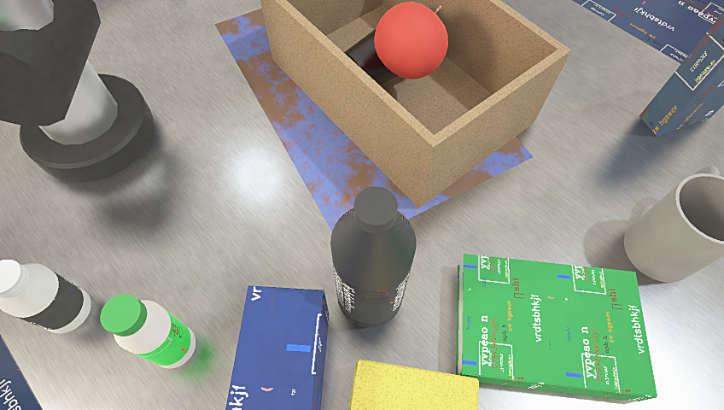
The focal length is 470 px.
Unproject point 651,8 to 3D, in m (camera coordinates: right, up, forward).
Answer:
(1.298, 0.881, 2.093)

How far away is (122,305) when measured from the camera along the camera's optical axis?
362 mm

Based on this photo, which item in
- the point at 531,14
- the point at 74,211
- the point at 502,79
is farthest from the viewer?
the point at 531,14

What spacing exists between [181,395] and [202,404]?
2.3cm

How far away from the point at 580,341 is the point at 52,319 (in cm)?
49.3

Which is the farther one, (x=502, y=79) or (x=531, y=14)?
(x=531, y=14)

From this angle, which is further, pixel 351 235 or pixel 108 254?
pixel 108 254

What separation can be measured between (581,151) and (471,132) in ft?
0.632

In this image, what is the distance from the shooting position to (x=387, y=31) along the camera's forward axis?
1.630 ft

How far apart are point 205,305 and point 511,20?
454 millimetres

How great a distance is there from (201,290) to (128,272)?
0.274 feet

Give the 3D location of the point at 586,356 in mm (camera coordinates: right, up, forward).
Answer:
(207, -139, 429)

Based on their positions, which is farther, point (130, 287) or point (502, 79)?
point (502, 79)

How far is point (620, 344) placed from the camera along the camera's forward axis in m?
0.434

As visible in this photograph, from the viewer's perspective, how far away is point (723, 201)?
460 millimetres

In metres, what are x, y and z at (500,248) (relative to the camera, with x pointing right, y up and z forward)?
(0.153, -0.048, 0.515)

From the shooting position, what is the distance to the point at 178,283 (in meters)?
0.494

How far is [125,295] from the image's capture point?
1.198 ft

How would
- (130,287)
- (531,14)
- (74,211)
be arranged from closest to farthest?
(130,287)
(74,211)
(531,14)

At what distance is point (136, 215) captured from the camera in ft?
1.745

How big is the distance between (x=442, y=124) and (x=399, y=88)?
0.080 meters

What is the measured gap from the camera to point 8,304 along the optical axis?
0.401 meters

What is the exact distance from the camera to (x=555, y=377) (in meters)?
0.420
